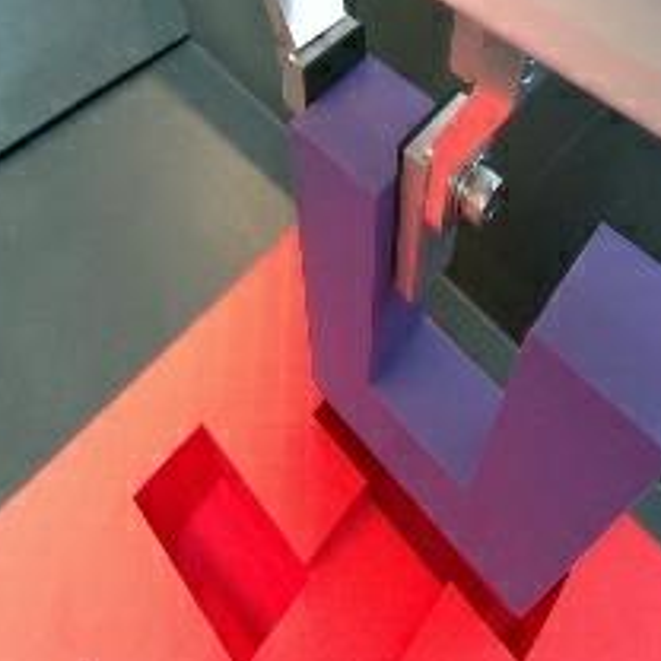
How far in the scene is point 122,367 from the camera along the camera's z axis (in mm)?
280

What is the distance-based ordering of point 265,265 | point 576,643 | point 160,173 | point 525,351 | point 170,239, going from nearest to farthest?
point 525,351, point 576,643, point 265,265, point 170,239, point 160,173

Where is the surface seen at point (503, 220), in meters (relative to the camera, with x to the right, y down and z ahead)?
(0.095, -0.045, 0.267)

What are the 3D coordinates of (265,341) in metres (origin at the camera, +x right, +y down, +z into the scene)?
(-0.029, 0.004, 0.224)

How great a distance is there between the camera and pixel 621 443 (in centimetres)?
9.6

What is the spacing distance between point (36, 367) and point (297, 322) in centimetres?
15.8

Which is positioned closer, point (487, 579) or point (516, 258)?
point (487, 579)

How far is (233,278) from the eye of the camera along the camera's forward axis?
0.306m

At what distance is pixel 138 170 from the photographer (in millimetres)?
345

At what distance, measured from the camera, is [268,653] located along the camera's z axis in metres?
0.178

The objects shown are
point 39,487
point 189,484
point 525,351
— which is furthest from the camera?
point 189,484

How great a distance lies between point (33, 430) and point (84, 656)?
0.126m

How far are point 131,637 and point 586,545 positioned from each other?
148 mm

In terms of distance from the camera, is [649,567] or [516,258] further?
[516,258]

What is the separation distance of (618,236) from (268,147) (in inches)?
11.10

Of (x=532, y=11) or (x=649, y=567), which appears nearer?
(x=532, y=11)

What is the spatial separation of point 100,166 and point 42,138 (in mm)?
52

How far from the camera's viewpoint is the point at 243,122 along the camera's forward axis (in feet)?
1.203

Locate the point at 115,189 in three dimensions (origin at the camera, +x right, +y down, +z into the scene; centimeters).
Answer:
(-14.4, -7.2, 33.7)

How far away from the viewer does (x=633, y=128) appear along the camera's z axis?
0.212 metres

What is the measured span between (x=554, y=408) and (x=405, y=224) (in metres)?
0.050

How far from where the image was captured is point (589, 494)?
111mm

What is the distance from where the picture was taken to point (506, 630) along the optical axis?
0.211 m
